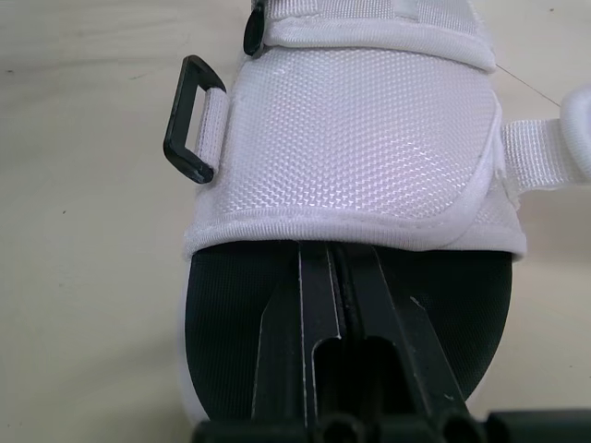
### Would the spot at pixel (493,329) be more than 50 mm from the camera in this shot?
Yep

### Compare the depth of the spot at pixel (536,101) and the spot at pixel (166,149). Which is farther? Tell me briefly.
The spot at pixel (536,101), it's more distant.

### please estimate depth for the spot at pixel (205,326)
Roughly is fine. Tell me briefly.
84 mm or so.

